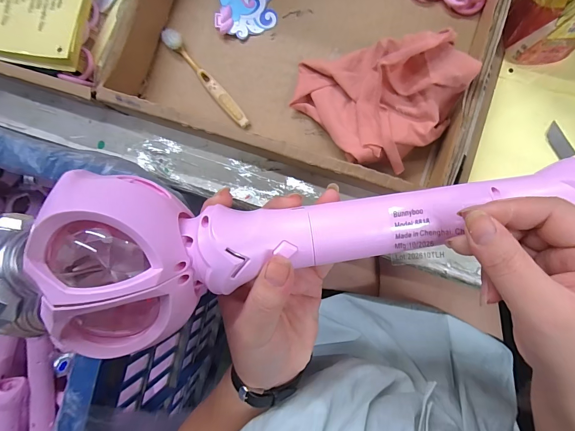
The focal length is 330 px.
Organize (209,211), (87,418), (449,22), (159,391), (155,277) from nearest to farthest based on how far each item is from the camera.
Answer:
1. (155,277)
2. (209,211)
3. (87,418)
4. (449,22)
5. (159,391)

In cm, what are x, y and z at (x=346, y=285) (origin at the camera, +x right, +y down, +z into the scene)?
(8.7, 10.1, 46.0)

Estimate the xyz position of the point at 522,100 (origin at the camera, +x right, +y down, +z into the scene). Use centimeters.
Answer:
(24.3, -11.9, 31.2)

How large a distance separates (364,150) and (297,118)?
93 mm

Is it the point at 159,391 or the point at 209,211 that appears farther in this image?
the point at 159,391

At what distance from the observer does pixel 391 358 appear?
0.334 metres

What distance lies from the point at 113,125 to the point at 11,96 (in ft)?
0.434

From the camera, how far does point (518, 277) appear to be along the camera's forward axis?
0.479ft

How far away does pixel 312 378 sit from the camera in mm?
264

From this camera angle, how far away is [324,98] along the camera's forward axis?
330 mm

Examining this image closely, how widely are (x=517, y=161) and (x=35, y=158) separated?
17.57 inches

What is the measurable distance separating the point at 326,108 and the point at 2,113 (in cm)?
39.4

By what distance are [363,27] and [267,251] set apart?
29.1cm

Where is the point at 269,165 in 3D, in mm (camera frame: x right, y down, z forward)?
(-18, -55, 362)

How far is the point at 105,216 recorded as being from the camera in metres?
0.163

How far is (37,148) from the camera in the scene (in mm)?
303

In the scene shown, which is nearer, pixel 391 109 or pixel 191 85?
pixel 391 109

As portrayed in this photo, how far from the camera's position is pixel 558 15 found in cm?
24.4

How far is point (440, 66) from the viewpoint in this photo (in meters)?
0.269

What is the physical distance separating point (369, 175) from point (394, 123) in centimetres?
6.0

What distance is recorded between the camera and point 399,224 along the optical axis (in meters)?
0.184

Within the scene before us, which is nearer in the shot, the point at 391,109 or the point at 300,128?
the point at 391,109

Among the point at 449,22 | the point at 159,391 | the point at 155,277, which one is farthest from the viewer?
the point at 159,391
